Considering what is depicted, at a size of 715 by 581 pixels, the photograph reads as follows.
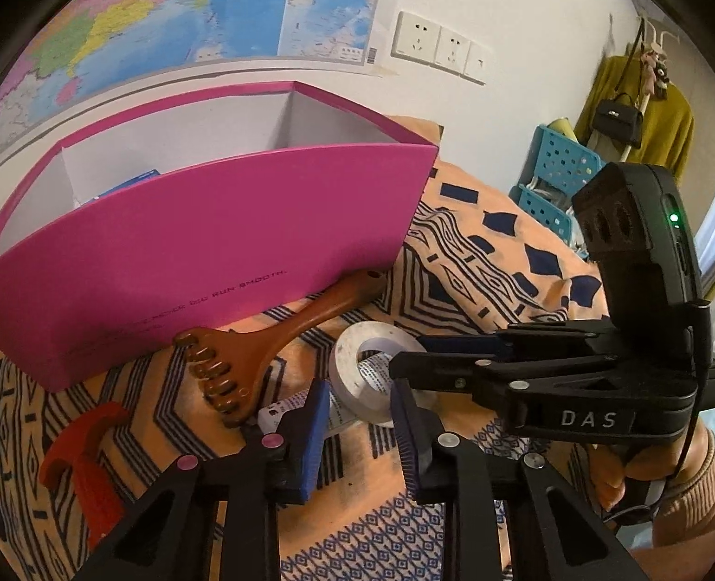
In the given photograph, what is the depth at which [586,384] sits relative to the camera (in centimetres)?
7.3

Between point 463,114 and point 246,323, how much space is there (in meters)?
0.577

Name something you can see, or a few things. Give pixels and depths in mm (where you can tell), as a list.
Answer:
- white tape roll [345, 358]: 133 mm
- open pink box [220, 247]: 126 mm
- blue perforated stool [563, 164]: 613 mm
- brown wooden roller massager [267, 349]: 149 mm
- white printed packet [284, 406]
- bag [619, 117]

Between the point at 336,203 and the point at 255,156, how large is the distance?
54mm

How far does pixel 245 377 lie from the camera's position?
0.438 feet

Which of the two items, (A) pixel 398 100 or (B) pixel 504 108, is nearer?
(A) pixel 398 100

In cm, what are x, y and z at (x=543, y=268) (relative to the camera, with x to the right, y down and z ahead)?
(21.1, -2.9, 27.7)

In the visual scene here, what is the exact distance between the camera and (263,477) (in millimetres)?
59

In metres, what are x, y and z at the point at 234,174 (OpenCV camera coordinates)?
(-0.050, -0.049, 0.103)

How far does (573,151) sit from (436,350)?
32.37 inches

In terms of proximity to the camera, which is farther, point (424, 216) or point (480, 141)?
point (480, 141)

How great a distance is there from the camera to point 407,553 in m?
0.090

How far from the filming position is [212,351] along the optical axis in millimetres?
142

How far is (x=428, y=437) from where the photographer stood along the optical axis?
7.6cm

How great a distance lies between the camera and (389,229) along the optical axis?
0.189 m

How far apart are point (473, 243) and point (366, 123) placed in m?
0.163

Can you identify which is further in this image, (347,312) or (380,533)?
(347,312)

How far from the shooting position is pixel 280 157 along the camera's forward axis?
110mm
